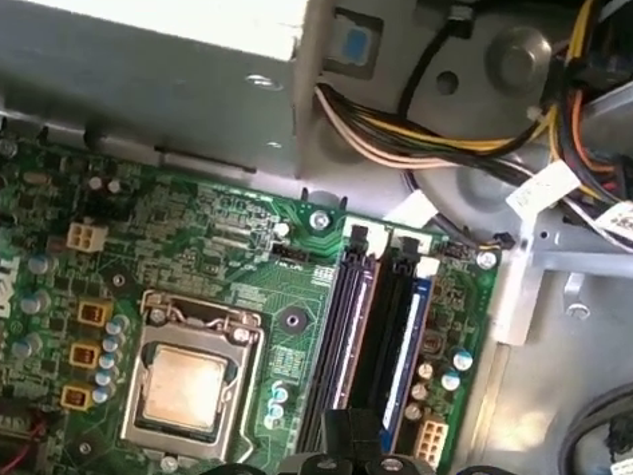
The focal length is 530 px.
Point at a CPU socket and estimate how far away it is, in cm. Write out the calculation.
Location: (201, 347)
Edge pixels: (184, 455), (209, 303)
Span in pixels = sqrt((209 - 184)^2 + (455 - 303)^2) = 154 px
Actual span: about 6.6 cm
Distance from the camera = focal length * actual span / span in pixels = 530 * 6.6 / 154 = 22.7 cm
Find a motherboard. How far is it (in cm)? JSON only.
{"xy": [153, 325], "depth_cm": 22.2}
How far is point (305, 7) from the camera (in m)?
0.077
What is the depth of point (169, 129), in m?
0.171
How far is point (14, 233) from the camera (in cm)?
22.0
